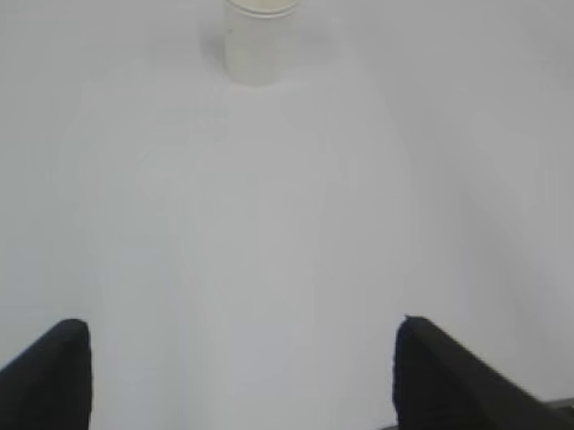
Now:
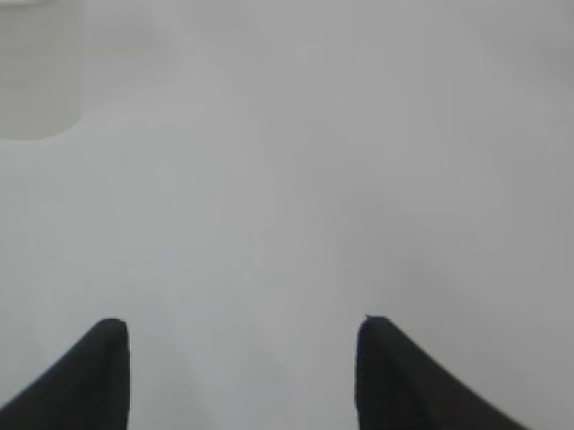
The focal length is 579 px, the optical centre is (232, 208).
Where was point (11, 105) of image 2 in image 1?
[247, 67]
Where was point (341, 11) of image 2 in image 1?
[450, 31]
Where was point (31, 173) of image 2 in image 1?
[251, 103]
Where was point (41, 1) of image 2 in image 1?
[276, 17]
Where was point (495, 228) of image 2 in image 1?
[508, 169]
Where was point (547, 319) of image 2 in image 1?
[521, 216]
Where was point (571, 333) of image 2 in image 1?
[533, 225]
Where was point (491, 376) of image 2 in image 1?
[476, 233]
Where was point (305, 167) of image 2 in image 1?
[400, 120]
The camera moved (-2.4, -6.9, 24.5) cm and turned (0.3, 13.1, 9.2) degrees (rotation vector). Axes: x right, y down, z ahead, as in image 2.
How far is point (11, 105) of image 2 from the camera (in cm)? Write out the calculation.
In image 1: (247, 67)
Lens distortion: small
With the camera's turn undone = (247, 67) rotated by (-0.3, -13.1, -9.2) degrees = (90, 77)
Disparity in x = 90 − 11 = 79 px
Pixels from centre = 90 − 232 = -142 px
Depth = (focal length × move right − pixels from centre × move ahead) ÷ disparity = (579 × (-2.4) − (-142) × 24.5) ÷ 79 = (-1389.6 − (-3479)) ÷ 79 = 2089.4 ÷ 79 = 26.4 cm
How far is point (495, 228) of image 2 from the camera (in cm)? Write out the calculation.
In image 1: (508, 169)
Lens distortion: small
With the camera's turn undone = (508, 169) rotated by (-0.3, -13.1, -9.2) degrees = (351, 145)
Disparity in x = 351 − 495 = -144 px
Pixels from centre = 351 − 232 = 119 px
Depth = (focal length × move right − pixels from centre × move ahead) ÷ disparity = (579 × (-2.4) − 119 × 24.5) ÷ (-144) = (-1389.6 − 2915.5) ÷ (-144) = -4305.1 ÷ (-144) = 29.9 cm
